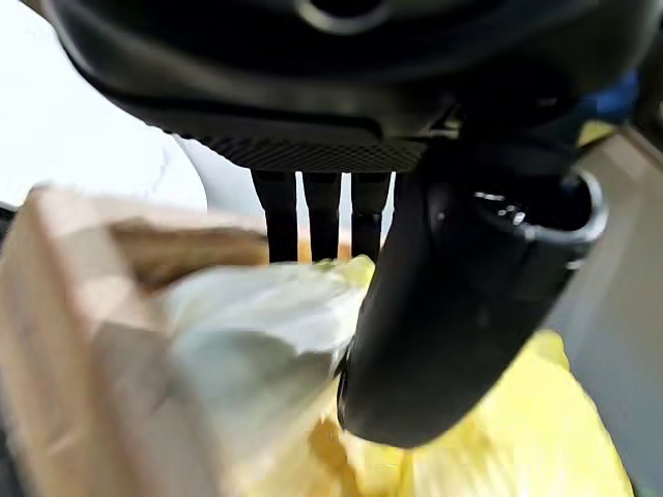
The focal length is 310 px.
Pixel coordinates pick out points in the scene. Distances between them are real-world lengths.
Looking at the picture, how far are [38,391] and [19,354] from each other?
0.056ft

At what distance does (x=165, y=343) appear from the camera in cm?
8.8

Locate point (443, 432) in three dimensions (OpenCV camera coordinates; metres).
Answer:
(0.021, 0.038, 0.070)

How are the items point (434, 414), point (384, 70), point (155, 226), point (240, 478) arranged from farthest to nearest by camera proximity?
point (155, 226), point (240, 478), point (434, 414), point (384, 70)

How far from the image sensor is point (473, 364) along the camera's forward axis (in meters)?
0.05

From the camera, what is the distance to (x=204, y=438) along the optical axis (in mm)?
83

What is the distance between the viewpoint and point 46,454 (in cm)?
8.9

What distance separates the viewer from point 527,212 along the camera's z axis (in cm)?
4.3

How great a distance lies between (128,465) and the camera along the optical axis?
2.89 inches

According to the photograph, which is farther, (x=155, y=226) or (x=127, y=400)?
(x=155, y=226)

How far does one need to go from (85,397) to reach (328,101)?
9.1cm

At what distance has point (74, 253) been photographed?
8.8 centimetres

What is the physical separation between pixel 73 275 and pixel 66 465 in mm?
51

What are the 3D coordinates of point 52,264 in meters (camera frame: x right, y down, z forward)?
(-0.081, 0.000, 0.085)

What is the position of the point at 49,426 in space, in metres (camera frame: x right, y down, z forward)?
(-0.084, 0.046, 0.087)

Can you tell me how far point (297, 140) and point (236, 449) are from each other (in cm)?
8.5

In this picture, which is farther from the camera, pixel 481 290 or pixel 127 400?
pixel 127 400

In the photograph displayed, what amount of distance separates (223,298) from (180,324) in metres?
0.01

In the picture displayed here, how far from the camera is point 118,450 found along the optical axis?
74 mm

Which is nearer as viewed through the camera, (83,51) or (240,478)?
(83,51)

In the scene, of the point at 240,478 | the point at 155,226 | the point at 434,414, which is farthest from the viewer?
the point at 155,226

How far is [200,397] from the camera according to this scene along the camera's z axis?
0.09 m

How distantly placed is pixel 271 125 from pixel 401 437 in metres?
0.07
